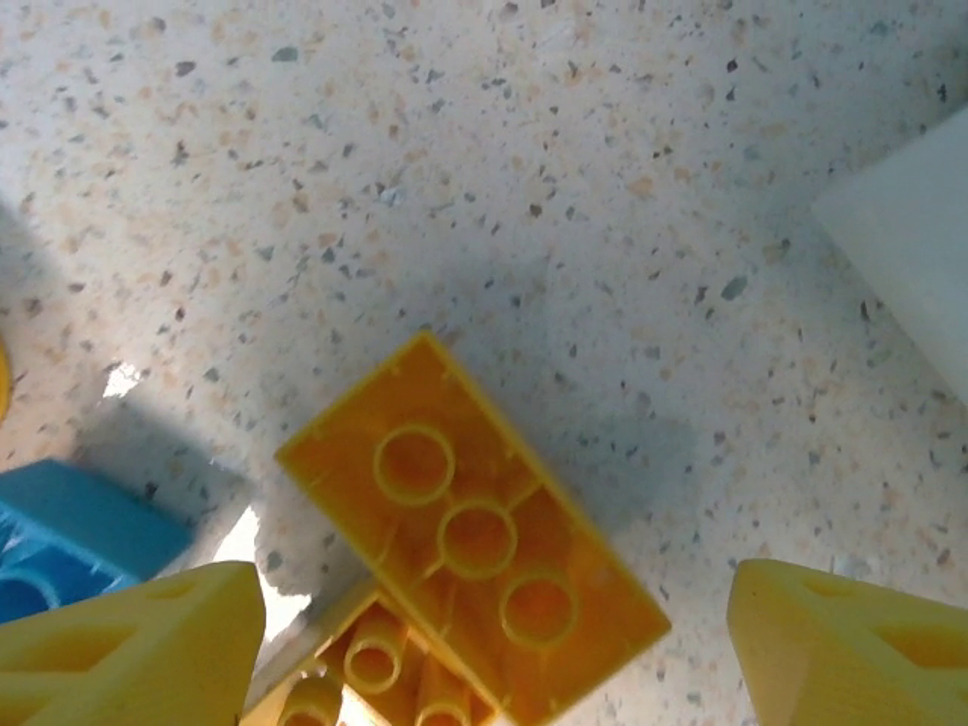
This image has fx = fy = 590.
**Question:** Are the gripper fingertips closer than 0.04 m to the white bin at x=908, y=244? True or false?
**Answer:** False.

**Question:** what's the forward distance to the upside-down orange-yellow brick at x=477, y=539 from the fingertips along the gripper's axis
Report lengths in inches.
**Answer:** 0.3 in forward.

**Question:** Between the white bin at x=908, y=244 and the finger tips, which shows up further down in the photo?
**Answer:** The finger tips.

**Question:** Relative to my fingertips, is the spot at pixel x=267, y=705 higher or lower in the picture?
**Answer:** Lower.

